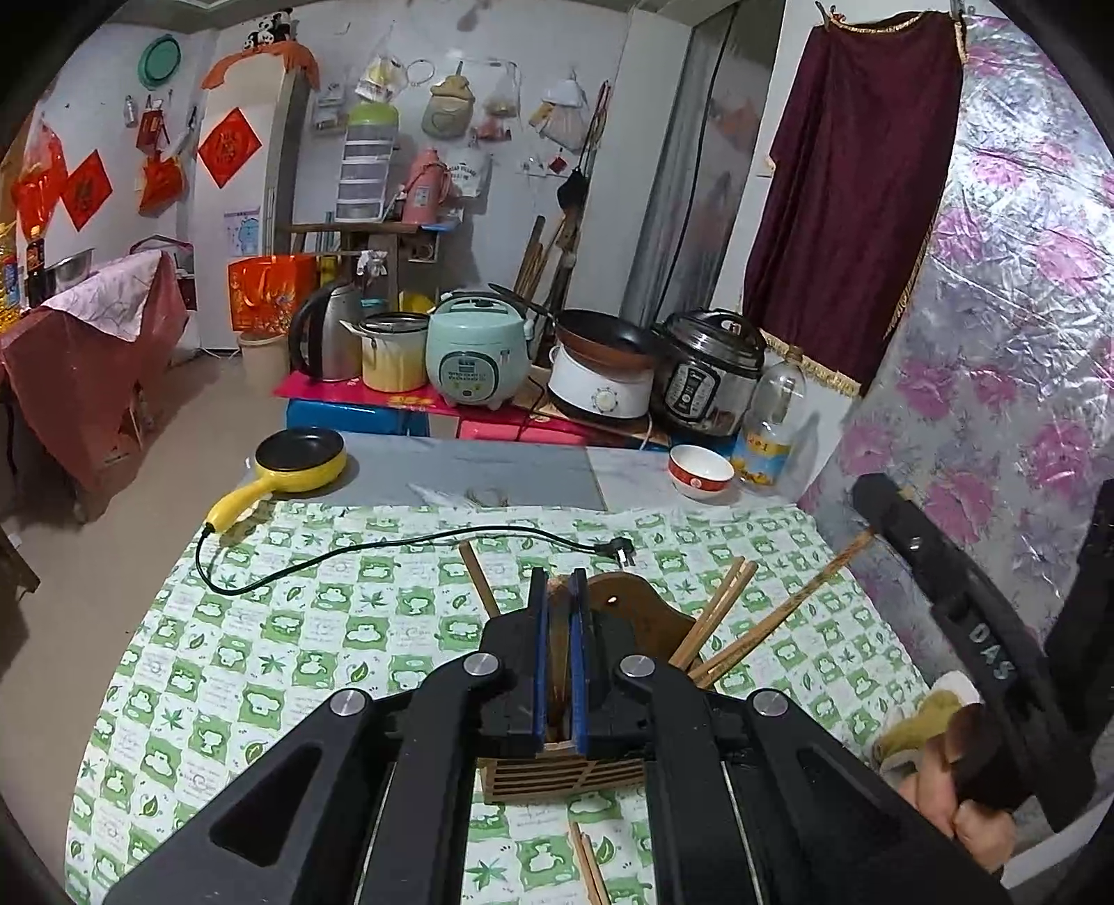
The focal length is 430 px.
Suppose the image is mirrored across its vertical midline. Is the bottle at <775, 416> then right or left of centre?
Left.
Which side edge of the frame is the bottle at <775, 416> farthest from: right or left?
Left.
